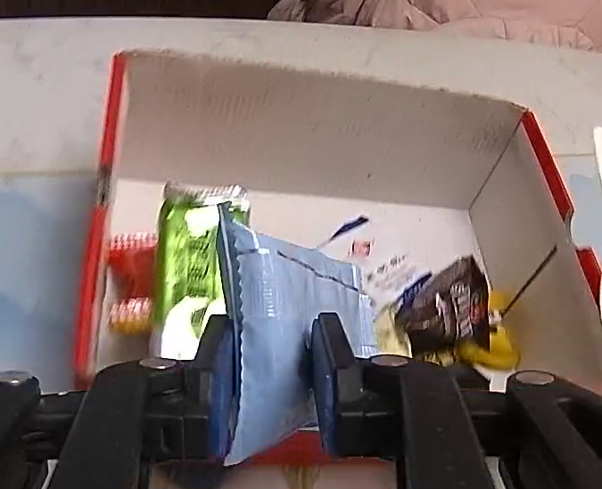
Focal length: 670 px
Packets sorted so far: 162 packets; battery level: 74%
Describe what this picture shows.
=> A black gripper holds a packet over an open box containing several colourful wrapped items.
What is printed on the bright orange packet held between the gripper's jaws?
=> The held packet is light blue, not orange.
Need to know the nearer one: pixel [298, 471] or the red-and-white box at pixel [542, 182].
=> pixel [298, 471]
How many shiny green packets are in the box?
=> There is one shiny green packet.
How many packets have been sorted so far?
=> 162 packets
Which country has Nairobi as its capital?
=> Kenya
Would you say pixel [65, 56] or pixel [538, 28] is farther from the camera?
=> pixel [538, 28]
